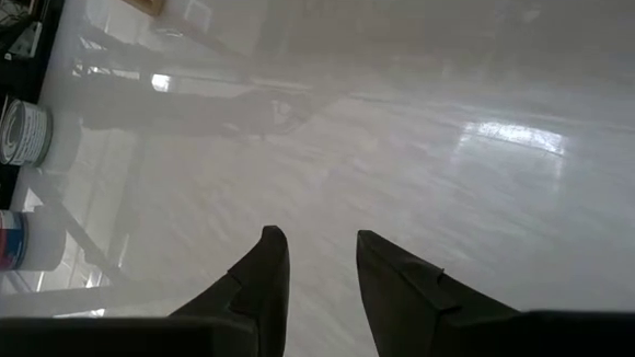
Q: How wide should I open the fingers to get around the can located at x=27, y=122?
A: 6.6 cm
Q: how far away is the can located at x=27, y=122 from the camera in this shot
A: 46.1 cm
